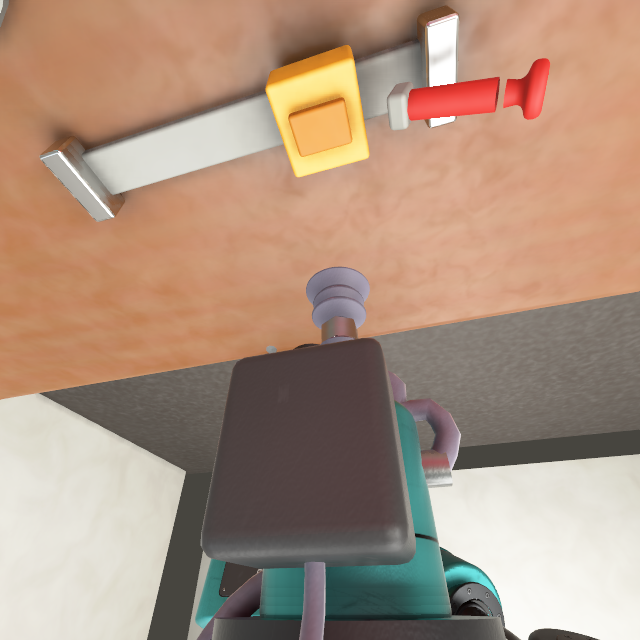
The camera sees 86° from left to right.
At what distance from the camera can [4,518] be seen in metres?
2.155

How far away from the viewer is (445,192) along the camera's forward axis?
1.008 feet

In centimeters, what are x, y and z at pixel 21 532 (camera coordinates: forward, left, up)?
(223.1, 193.9, -138.0)

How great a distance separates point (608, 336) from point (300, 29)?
2.494m

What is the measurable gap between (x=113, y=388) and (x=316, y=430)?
9.335ft

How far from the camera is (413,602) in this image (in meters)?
0.060

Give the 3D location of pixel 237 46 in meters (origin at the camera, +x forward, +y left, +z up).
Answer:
(0.227, 0.054, 0.181)

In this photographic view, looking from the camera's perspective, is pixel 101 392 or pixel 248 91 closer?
pixel 248 91

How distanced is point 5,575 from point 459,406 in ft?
10.533

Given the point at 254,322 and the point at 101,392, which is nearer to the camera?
the point at 254,322

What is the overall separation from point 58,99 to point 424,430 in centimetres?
323.6

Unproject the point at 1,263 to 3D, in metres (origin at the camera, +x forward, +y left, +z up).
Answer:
(0.366, 0.340, 0.060)

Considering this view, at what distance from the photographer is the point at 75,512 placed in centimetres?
259.7

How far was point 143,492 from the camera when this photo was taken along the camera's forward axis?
3.262 meters

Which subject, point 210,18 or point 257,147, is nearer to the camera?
point 210,18

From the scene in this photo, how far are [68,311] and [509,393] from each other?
278.2cm

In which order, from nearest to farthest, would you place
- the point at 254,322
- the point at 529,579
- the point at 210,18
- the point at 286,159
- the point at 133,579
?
the point at 210,18
the point at 286,159
the point at 254,322
the point at 133,579
the point at 529,579

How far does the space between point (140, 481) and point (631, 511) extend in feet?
15.473

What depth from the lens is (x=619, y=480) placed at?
3486 mm

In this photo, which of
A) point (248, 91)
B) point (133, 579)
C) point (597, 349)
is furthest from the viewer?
point (133, 579)

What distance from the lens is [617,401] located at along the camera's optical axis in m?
2.655

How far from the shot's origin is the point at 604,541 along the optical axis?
323.4 cm

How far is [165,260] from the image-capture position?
36.5 cm
